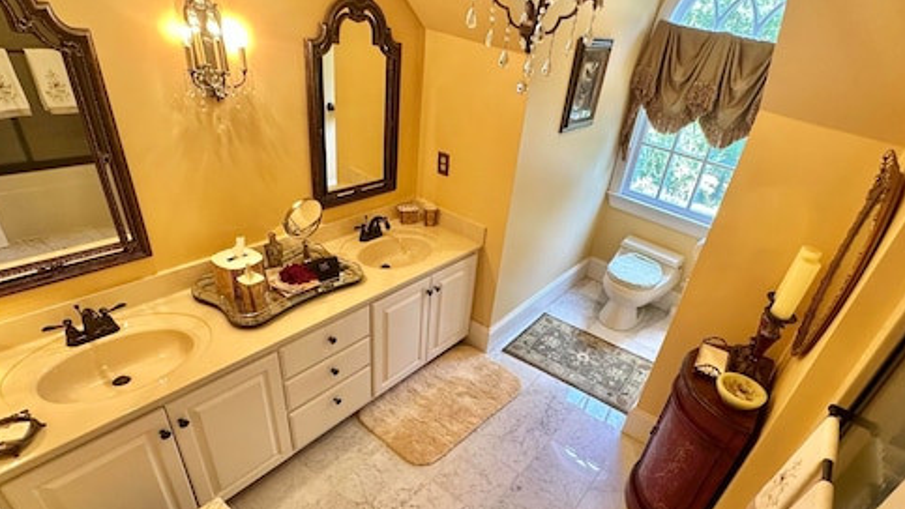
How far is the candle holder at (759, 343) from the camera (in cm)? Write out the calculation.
Opposite edges: (776, 291), (731, 371)
Real size ≈ 36.3 cm
Apparent size = sqrt((776 - 731)^2 + (371 - 291)^2) = 92 px
Focal length ≈ 490 px
Depth = focal length * real size / apparent size = 490 * 36.3 / 92 = 193.3 cm
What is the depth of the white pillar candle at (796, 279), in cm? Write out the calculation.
Opposite edges: (815, 249), (776, 318)
Real size ≈ 28.0 cm
Apparent size = sqrt((815 - 776)^2 + (318 - 249)^2) = 79 px
Depth = focal length * real size / apparent size = 490 * 28.0 / 79 = 173.7 cm
